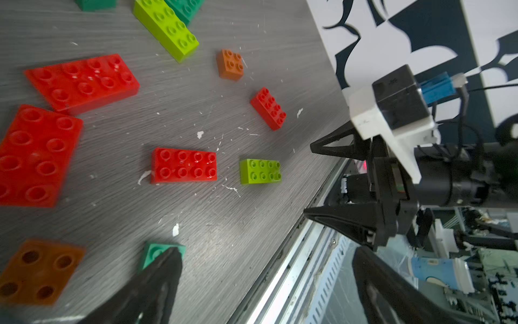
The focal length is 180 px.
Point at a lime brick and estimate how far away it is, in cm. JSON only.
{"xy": [153, 12], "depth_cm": 20.4}
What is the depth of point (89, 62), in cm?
15.2
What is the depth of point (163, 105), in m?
0.206
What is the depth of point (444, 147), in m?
0.177
